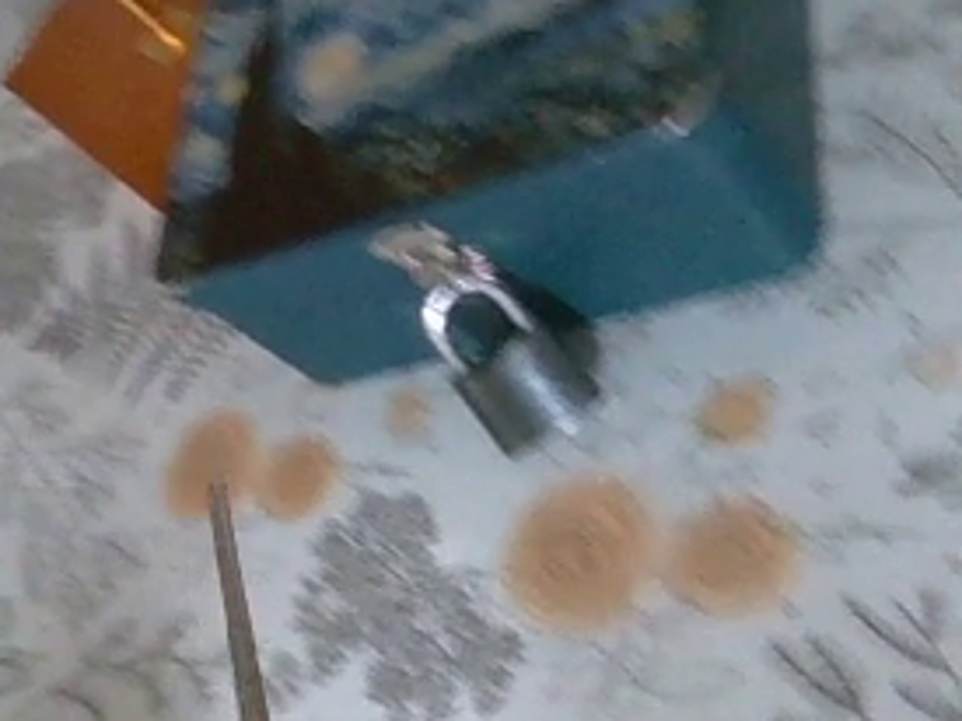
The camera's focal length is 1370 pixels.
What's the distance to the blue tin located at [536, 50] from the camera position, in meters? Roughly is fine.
0.34
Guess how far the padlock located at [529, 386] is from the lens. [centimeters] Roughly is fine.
36
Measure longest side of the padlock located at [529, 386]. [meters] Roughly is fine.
0.05
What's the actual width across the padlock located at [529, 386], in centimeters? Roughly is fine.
3
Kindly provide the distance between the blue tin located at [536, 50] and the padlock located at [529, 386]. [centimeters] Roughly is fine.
9
